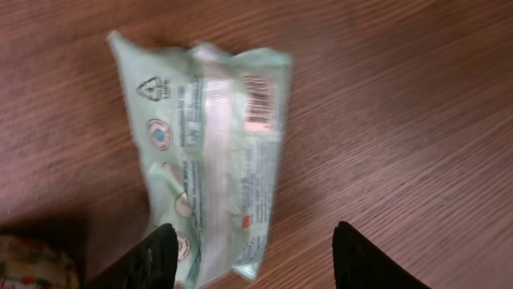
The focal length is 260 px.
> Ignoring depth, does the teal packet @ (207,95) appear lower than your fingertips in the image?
no
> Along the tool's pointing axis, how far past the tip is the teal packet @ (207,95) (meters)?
0.031 meters
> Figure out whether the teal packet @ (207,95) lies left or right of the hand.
left
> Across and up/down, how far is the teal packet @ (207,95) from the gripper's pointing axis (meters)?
0.019 meters to the left; 0.044 meters up
